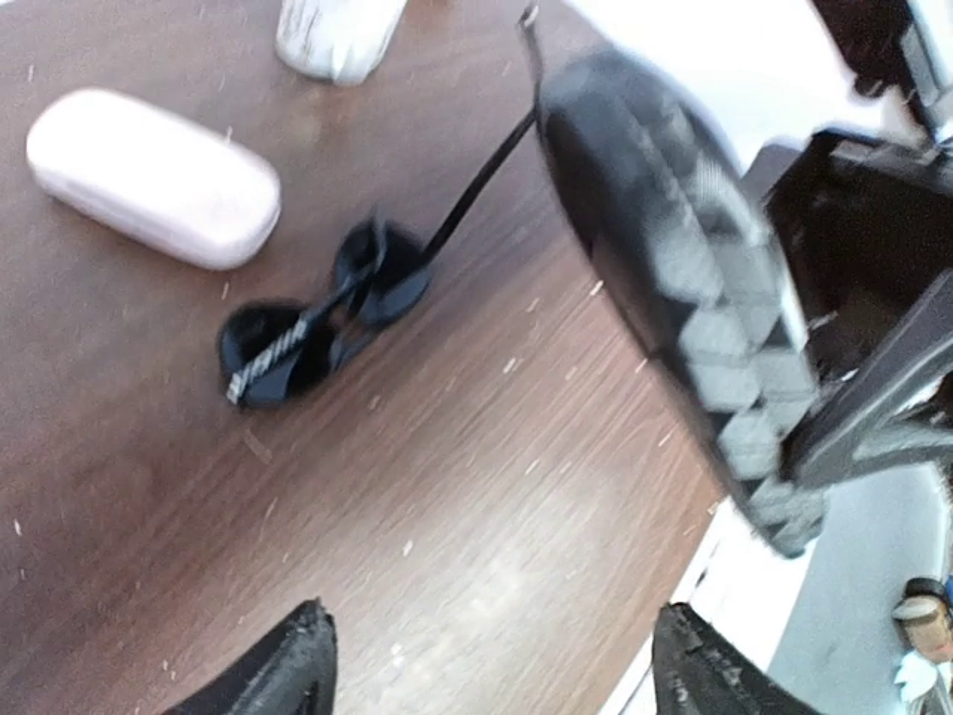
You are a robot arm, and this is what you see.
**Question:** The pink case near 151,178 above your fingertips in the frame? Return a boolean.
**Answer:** True.

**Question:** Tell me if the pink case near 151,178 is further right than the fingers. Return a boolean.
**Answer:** false

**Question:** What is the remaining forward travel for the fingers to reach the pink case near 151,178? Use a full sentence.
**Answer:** Along where the gripper points, the separation between its tips and the pink case near 151,178 is 0.154 m.

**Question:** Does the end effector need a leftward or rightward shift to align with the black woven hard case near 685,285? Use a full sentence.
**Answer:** To line up with the black woven hard case near 685,285, the gripper must shift right.

